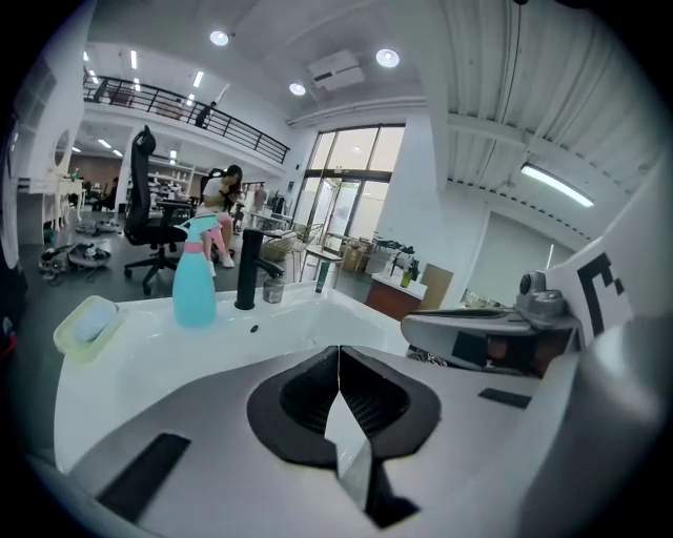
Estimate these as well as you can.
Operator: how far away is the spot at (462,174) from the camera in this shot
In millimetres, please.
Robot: 2403
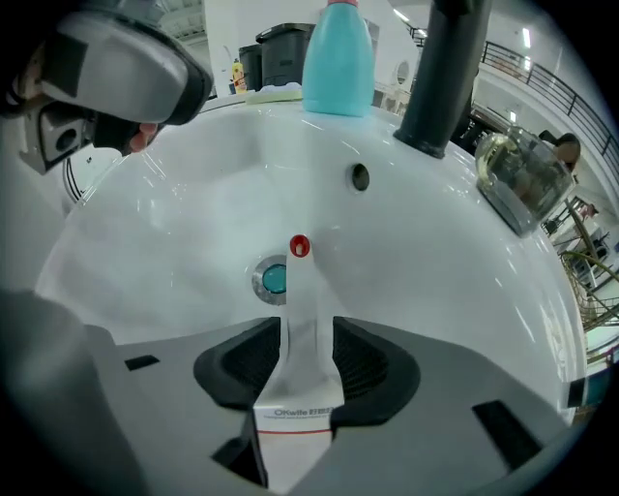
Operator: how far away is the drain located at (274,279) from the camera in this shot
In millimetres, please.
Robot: 162
